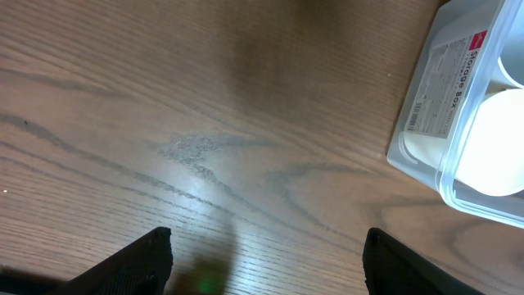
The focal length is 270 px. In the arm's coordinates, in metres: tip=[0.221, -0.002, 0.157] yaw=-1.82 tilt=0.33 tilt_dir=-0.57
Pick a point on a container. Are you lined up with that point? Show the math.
Container: pixel (457, 65)
Spot straight below the gripper: (247, 158)
Offset right in the image: about 0.150 m
Offset up in the image: about 0.080 m
Image right, in the arm's axes = (cos(yaw), sin(yaw)) = (cos(-1.82), sin(-1.82)) = (-0.247, -0.969)
Image up, in the arm's axes = (-sin(yaw), cos(yaw)) = (0.969, -0.247)
Move = offset right * image right + offset up * image up = 0.150 * (-0.247, -0.969) + 0.080 * (0.969, -0.247) = (0.040, -0.165) m
Target = tip + move = (0.221, -0.002) + (0.040, -0.165) = (0.261, -0.167) m
Length of the move = sqrt(0.040^2 + (-0.165)^2) = 0.170 m
Lined up (within 0.02 m)? 0.170 >= 0.02, so no
